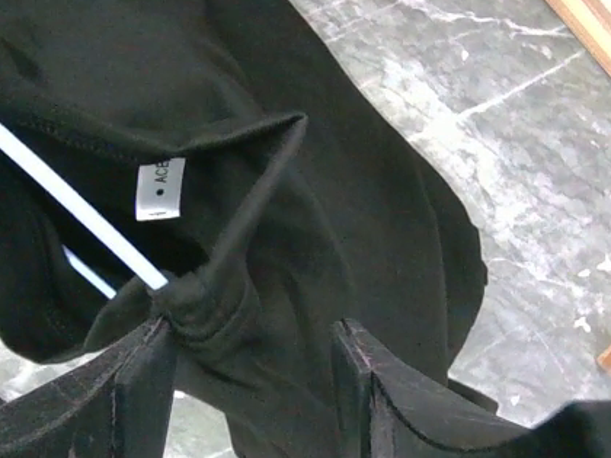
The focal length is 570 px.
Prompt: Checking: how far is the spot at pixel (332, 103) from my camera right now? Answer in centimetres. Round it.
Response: Maybe 34 centimetres.

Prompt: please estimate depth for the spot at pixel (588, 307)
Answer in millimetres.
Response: The depth is 382 millimetres.

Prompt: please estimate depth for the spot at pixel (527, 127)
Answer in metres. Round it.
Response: Approximately 0.37 metres.

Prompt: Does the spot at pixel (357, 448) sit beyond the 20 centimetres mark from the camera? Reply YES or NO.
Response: NO

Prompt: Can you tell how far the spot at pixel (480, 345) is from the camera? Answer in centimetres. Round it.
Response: 37 centimetres from the camera.

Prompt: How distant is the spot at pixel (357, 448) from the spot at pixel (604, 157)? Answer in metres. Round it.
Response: Close to 0.34 metres.

